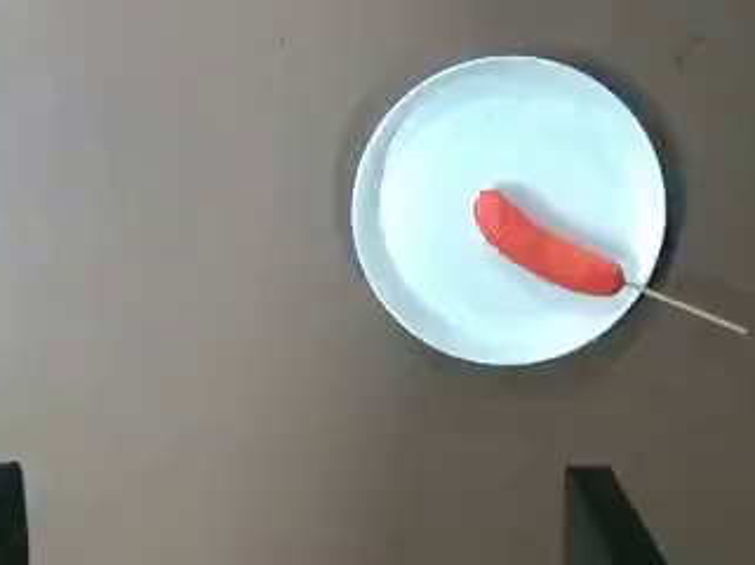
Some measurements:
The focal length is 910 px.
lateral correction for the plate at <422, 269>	right
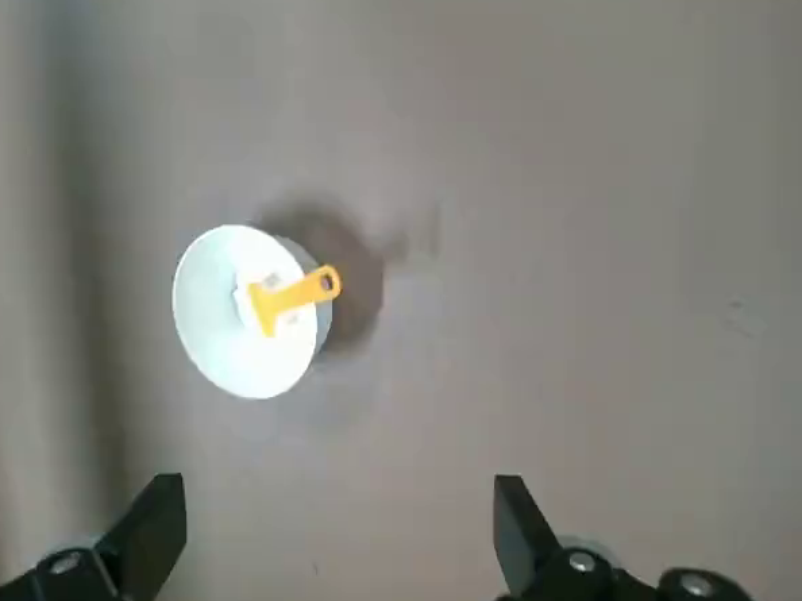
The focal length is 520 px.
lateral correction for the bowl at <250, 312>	left
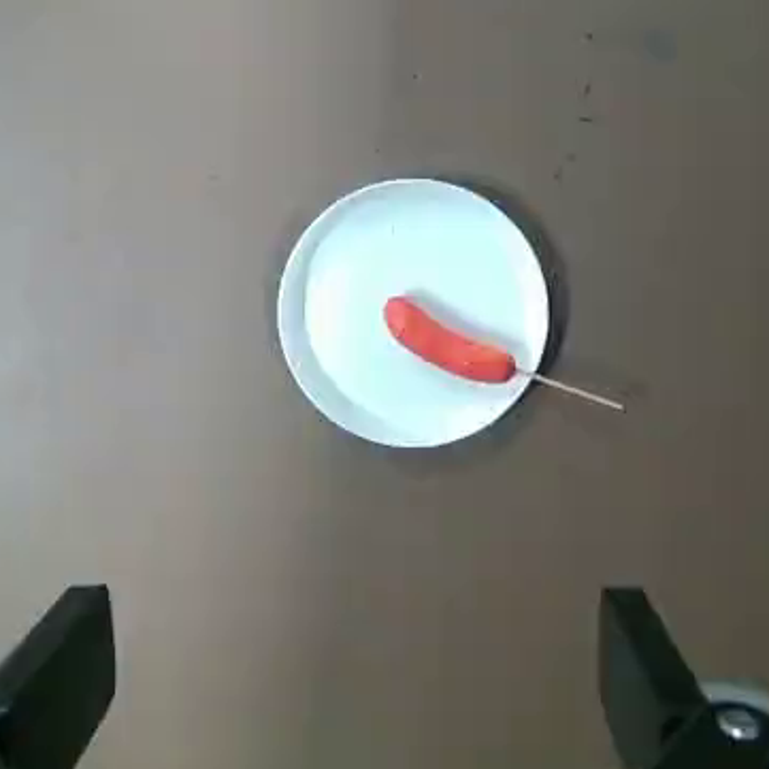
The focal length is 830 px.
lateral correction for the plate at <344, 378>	left
